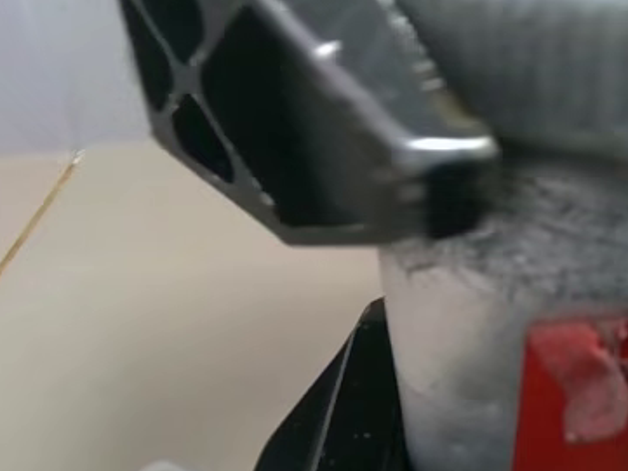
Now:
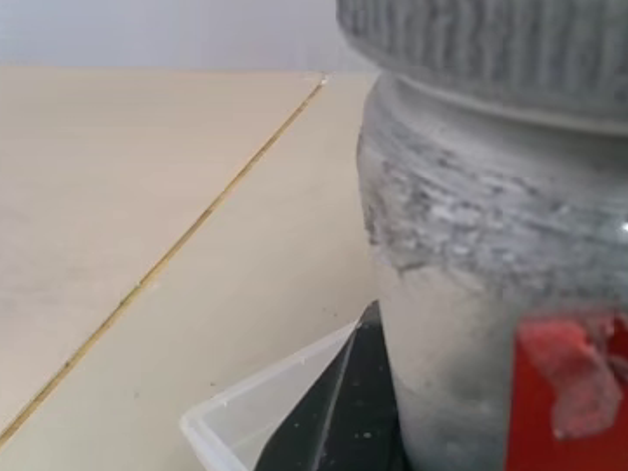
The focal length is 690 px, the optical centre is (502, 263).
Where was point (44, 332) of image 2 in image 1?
out of view
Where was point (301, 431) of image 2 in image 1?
on the gripper
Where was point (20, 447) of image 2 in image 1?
out of view
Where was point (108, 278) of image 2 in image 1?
out of view
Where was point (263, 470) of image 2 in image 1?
on the gripper
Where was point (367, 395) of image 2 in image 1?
on the gripper
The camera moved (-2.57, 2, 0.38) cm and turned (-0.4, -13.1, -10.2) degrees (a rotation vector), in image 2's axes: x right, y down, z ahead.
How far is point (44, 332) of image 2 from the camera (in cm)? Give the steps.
In image 1: out of view, so can't triangulate
Depth ≈ 31.6 cm
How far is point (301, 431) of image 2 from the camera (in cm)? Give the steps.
In image 1: it moves with the camera, so can't triangulate
Depth ≈ 6.5 cm
